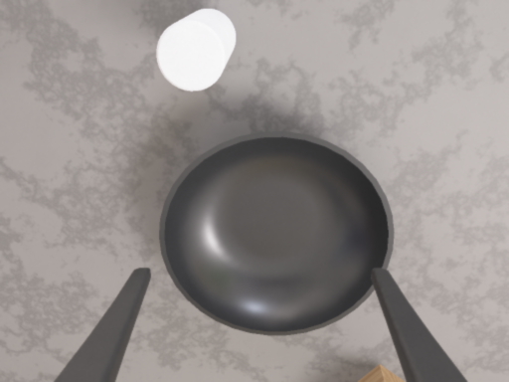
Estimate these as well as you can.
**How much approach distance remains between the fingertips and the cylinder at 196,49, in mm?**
Looks like 68 mm.

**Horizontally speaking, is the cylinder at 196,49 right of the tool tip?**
No

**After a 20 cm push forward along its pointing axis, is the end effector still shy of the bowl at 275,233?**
No

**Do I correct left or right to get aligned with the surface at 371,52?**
That's right.

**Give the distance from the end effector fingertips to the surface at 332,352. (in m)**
0.207 m, roughly.

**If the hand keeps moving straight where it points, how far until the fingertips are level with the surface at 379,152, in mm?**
Still 129 mm.

